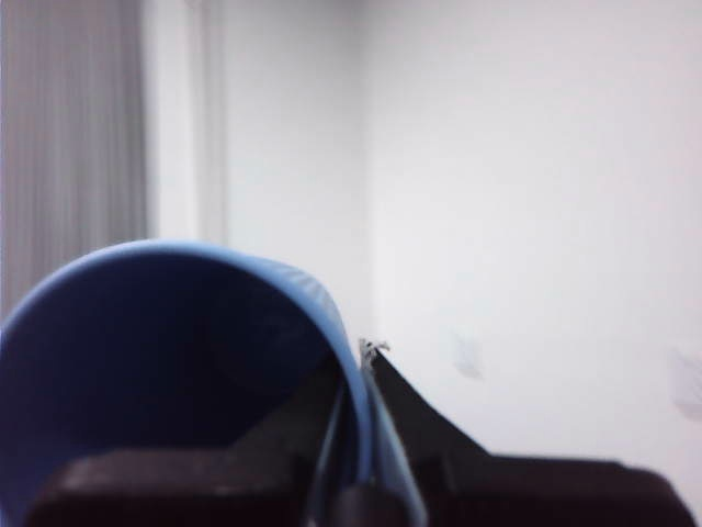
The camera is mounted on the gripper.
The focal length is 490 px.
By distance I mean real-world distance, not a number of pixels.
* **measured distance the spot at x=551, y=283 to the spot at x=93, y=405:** 103.9 centimetres
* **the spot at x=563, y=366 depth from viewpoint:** 103.1 centimetres
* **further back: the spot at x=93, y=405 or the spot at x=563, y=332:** the spot at x=563, y=332
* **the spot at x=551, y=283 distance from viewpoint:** 105.7 centimetres
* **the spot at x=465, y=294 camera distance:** 123.4 centimetres
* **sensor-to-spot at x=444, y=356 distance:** 128.0 centimetres
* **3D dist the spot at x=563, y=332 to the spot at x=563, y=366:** 7.0 centimetres
